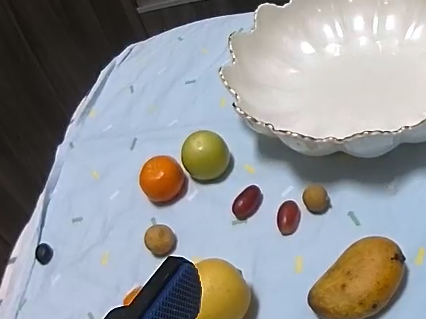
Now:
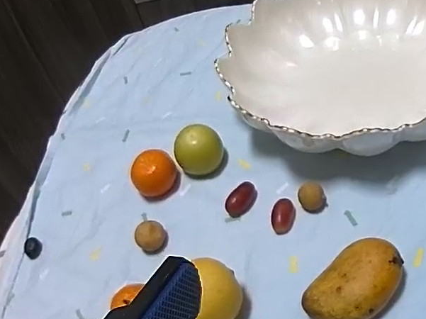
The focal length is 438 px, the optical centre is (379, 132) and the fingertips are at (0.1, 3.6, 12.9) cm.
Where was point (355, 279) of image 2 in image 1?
[358, 277]
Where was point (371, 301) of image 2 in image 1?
[375, 297]
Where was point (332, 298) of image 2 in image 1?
[336, 296]
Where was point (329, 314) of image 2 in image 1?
[334, 310]
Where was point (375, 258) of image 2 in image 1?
[377, 256]
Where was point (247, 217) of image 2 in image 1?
[254, 220]
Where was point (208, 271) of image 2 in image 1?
[215, 271]
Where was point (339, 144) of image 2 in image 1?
[342, 147]
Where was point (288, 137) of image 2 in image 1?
[292, 141]
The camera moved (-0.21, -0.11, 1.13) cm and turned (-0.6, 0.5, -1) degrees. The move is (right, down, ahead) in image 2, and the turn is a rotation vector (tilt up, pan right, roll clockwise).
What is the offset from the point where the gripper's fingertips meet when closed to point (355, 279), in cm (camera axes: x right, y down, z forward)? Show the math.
Same point in image 1: (358, 277)
Lens distortion: small
Without the rotation = (358, 277) rotated by (0.6, -0.5, 1) degrees = (352, 272)
Shift in y = 272 - 279 = -7 px, too small to triangulate
Estimated depth ≈ 27.8 cm
Right of the camera ≈ -1.6 cm
Down from the camera ≈ 9.7 cm
From the fingertips = (right, down, depth) - fingertips = (-1.6, 9.7, 27.8) - (0.1, 3.6, 12.9) = (-1.7, 6.1, 14.9) cm
Between the fingers? no
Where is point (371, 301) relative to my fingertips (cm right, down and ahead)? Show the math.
Same point in image 1: (375, 297)
Lens distortion: too large to triangulate
Estimated depth ≈ 27.2 cm
Right of the camera ≈ -0.5 cm
Down from the camera ≈ 11.1 cm
From the fingertips = (right, down, depth) - fingertips = (-0.5, 11.1, 27.2) - (0.1, 3.6, 12.9) = (-0.6, 7.5, 14.3) cm
Between the fingers? no
